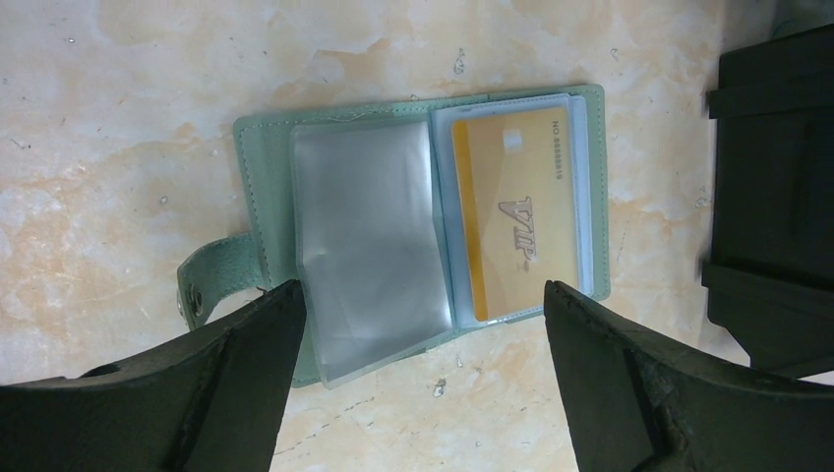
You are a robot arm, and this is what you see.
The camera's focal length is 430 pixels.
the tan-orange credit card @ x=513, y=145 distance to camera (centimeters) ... 17.7
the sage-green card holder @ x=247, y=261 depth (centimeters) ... 16.4
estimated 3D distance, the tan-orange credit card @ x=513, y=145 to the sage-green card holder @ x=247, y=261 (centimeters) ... 11.7
